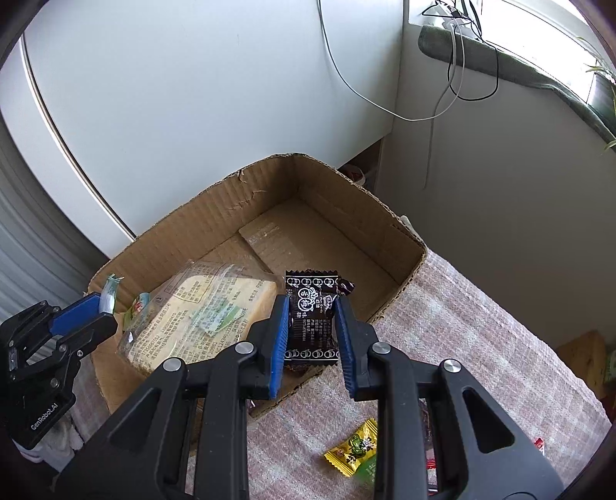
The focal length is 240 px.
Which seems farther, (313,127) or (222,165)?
(313,127)

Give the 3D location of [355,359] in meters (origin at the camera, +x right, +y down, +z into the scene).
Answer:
(0.016, 0.039, 0.073)

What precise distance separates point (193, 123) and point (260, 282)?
19.1 centimetres

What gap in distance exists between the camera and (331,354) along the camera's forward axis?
11.0 cm

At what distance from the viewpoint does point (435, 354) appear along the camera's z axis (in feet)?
0.527

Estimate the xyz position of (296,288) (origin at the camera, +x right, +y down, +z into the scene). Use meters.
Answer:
(-0.007, 0.023, 0.122)

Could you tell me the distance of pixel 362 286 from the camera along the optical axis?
0.200 meters

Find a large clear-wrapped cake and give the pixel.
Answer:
(200, 311)

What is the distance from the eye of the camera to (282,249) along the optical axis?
0.737ft

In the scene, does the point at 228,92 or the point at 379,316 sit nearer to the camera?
the point at 379,316

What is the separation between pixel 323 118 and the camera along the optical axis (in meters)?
0.361

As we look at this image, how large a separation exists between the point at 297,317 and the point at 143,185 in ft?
0.729

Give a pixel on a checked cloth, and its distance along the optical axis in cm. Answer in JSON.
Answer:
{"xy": [462, 327], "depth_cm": 17.0}

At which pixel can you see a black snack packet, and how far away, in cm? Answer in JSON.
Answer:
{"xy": [312, 315], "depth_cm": 11.6}

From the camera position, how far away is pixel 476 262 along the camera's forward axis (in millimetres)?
580

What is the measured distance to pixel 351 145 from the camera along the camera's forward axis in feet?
1.549

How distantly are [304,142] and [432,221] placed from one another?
1.559 feet

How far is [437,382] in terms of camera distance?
0.201 ft

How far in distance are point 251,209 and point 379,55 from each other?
0.405m

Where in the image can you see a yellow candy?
(352, 448)
